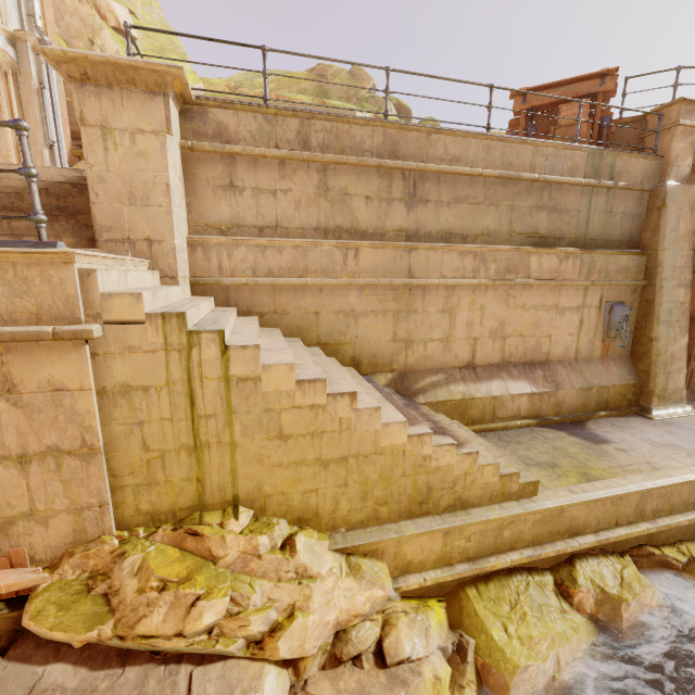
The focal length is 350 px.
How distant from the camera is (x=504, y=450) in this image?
6.56 m

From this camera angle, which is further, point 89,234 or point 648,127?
point 648,127

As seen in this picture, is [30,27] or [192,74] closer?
[30,27]

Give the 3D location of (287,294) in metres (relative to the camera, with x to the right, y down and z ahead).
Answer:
(-1.08, -0.94, 6.23)

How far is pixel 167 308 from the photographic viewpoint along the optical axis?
12.1 feet

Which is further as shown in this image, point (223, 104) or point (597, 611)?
point (223, 104)

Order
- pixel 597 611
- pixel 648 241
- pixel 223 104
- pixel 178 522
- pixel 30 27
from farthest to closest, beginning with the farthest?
pixel 30 27
pixel 648 241
pixel 223 104
pixel 597 611
pixel 178 522

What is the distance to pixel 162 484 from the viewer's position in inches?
146

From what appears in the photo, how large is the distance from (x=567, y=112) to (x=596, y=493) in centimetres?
872

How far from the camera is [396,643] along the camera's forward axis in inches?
157

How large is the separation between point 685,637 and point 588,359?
5.13 m

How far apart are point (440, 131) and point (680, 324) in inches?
284

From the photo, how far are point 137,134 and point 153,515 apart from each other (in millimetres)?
4967

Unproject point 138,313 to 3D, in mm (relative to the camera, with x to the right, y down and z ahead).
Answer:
(-1995, -326, 3316)

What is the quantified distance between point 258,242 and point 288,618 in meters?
5.23

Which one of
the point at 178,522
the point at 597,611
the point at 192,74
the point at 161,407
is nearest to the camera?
the point at 161,407

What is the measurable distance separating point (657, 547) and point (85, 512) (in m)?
8.24

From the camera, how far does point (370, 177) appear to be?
6.39 m

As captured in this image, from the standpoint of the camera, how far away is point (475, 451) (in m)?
4.67

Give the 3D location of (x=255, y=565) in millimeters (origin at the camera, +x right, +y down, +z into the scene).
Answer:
(-984, 2334, 3725)

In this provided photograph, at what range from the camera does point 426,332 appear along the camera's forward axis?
279 inches

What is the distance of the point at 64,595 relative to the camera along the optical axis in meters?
3.39

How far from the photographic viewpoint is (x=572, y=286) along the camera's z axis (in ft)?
25.5
